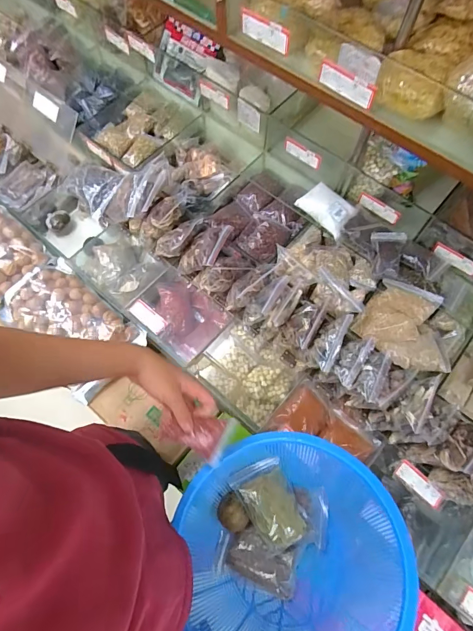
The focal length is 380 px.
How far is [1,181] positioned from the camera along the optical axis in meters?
1.043

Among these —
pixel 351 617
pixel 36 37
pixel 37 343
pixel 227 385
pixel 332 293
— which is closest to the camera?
pixel 37 343

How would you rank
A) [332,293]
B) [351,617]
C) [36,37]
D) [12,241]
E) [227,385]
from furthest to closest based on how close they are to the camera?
[36,37] → [12,241] → [227,385] → [332,293] → [351,617]

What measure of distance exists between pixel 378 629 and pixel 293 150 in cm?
86.7

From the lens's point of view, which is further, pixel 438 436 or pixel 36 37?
pixel 36 37

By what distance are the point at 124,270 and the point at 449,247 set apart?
0.702m

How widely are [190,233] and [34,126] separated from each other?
66.8 centimetres

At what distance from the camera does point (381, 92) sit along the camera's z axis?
52.0cm

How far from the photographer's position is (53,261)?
93.1cm

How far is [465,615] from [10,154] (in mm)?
1442

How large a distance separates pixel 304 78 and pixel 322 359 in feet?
1.490

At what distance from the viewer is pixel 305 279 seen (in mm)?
758

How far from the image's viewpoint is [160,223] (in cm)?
81.8

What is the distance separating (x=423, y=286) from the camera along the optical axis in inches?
29.24

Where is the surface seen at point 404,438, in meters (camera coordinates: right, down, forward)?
(0.315, 0.231, 0.702)

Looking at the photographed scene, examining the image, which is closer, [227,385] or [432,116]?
[432,116]

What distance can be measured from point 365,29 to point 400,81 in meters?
0.122

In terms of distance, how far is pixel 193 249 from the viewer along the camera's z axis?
31.85 inches

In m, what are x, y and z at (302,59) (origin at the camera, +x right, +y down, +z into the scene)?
(0.099, -0.383, 0.585)

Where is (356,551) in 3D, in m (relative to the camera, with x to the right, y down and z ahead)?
(0.206, 0.404, 0.634)

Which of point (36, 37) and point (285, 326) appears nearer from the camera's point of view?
point (285, 326)

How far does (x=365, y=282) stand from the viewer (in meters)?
0.777

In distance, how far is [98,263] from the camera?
0.923 metres
